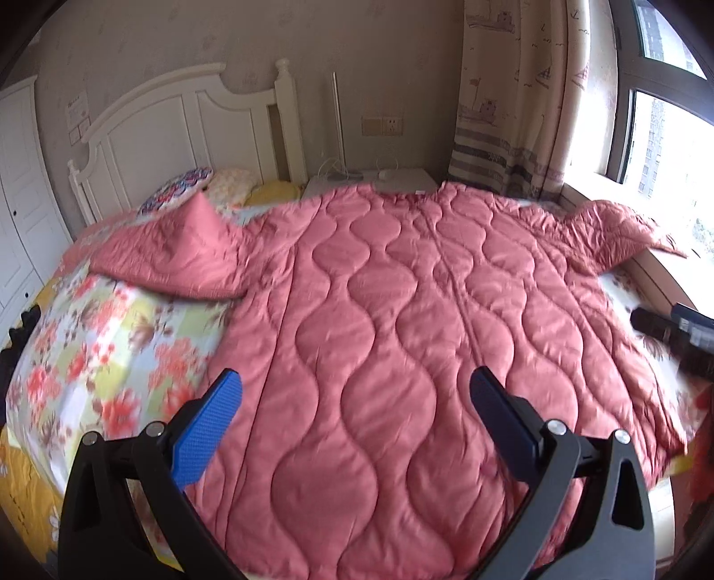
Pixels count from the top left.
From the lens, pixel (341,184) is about 1001 mm away.
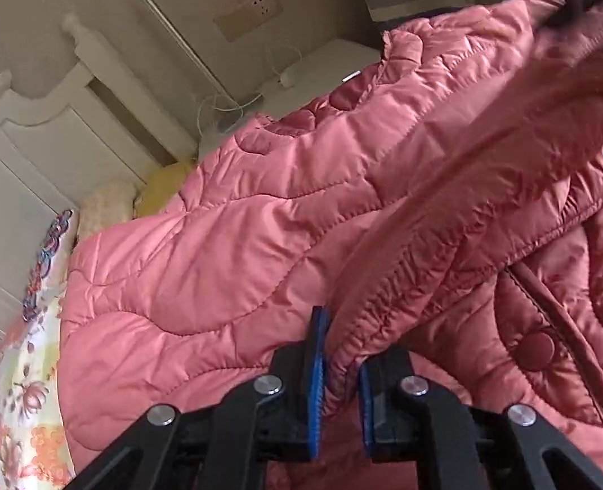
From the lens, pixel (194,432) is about 68 mm away.
